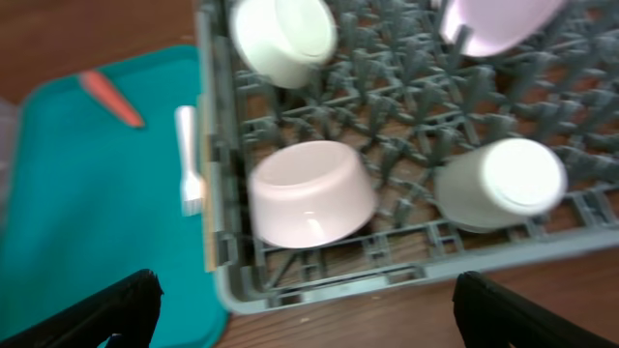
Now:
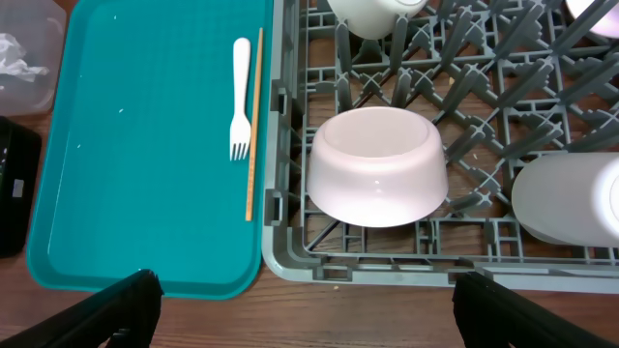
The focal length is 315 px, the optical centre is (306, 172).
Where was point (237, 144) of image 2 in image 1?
[189, 201]
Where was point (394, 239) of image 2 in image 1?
[349, 260]
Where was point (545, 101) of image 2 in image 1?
[449, 114]
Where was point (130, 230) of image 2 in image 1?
hidden
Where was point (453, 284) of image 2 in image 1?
[395, 284]
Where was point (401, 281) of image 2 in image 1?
[347, 291]
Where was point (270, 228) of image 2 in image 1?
[222, 268]
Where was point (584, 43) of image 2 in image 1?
[468, 64]
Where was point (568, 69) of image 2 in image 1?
[462, 86]
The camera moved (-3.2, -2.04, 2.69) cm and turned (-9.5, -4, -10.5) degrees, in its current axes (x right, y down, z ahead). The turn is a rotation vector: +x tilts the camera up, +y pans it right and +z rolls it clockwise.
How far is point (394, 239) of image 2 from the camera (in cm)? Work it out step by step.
In image 1: (349, 260)
Lens distortion: small
Corrected for the turn = (349, 260) rotated by (9.5, 4, 10.5) degrees = (358, 215)
Disparity in x = 358 - 394 = -36 px
Pixels from centre = 358 - 306 = 52 px
Depth = (focal length * move right - pixels from centre * move ahead) / disparity = (315 * (-3.2) - 52 * 2.69) / (-36) = (-1008 - 139.88) / (-36) = -1147.88 / (-36) = 31.9 cm
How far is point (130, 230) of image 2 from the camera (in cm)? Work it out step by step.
In image 1: hidden, so can't triangulate
Depth ~ 37.8 cm
